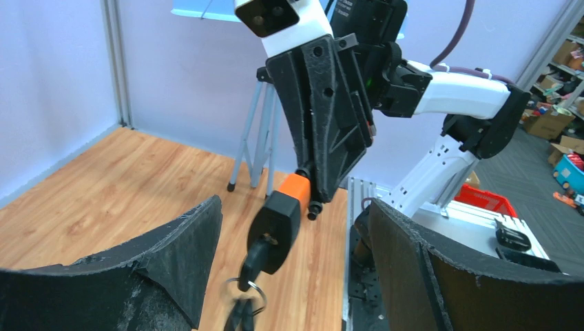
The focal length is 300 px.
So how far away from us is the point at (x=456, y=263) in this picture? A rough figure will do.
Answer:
74 mm.
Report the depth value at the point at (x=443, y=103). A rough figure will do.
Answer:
407 mm.
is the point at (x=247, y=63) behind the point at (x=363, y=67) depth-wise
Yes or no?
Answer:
Yes.
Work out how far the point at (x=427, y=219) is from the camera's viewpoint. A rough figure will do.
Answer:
853 mm.
